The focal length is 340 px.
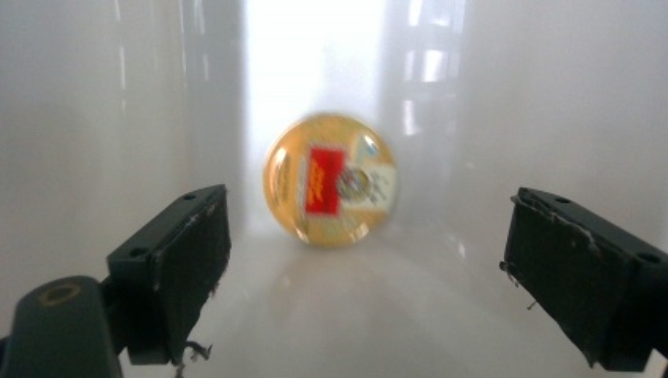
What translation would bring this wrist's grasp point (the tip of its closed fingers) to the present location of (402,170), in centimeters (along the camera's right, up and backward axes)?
(3.4, 1.7, -9.9)

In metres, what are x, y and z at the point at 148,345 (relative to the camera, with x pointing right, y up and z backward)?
(-0.036, -0.031, -0.066)

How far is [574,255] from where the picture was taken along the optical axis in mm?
73

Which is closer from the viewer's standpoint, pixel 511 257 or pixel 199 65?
pixel 511 257

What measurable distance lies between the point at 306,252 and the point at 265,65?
0.378 feet

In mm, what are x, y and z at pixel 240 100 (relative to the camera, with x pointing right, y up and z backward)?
(-53, 50, -193)

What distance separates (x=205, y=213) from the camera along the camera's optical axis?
0.081 metres

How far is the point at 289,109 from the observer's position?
19.7cm

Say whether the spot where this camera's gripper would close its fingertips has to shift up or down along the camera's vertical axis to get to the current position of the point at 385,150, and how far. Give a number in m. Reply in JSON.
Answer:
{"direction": "up", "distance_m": 0.029}

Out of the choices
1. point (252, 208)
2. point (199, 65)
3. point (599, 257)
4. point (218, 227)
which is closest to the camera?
point (599, 257)

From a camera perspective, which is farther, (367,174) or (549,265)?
(367,174)

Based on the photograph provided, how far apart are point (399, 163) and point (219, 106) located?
110 millimetres

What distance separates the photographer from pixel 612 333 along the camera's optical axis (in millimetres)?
65

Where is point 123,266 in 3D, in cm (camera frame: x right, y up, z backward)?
(-3.7, -1.4, -6.1)

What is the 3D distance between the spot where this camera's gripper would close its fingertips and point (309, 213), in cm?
9.5

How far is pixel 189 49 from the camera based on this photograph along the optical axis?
185 millimetres

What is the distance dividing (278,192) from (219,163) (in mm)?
39

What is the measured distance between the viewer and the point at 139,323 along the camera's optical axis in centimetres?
6.5

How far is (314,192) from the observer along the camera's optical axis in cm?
20.1

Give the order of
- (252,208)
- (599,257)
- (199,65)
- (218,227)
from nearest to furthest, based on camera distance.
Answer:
(599,257)
(218,227)
(199,65)
(252,208)

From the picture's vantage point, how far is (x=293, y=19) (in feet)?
0.608

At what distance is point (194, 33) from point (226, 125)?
5.0cm

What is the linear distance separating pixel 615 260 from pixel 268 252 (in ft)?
0.585

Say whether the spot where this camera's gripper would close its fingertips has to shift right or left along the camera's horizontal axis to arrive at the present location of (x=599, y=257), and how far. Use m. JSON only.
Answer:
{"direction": "right", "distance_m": 0.043}

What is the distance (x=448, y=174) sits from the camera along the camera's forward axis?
213 millimetres

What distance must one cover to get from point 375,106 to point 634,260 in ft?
0.510
